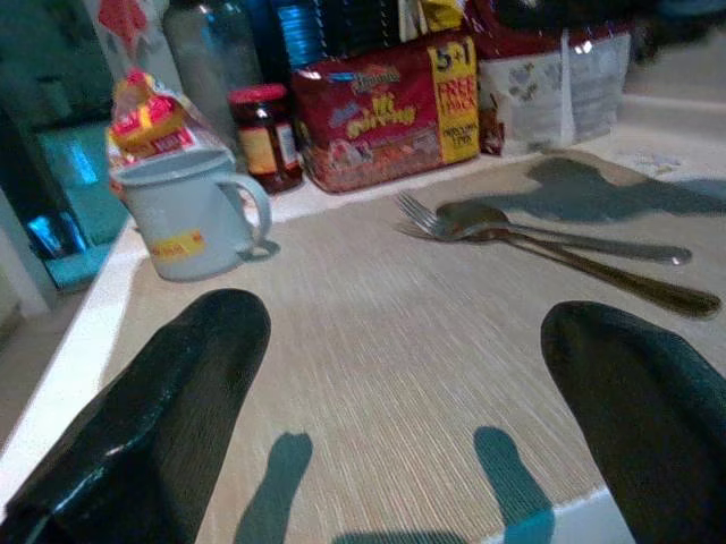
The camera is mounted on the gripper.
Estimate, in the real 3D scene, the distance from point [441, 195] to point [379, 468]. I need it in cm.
Roughly 29.1 centimeters.

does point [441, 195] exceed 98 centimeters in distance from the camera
No.

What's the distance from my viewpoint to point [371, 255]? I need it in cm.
Roughly 33.4 centimeters.

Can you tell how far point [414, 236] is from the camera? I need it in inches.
Roughly 13.8 inches.

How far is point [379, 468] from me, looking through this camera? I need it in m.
Roughly 0.173 meters.

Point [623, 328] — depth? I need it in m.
Roughly 0.080 meters.

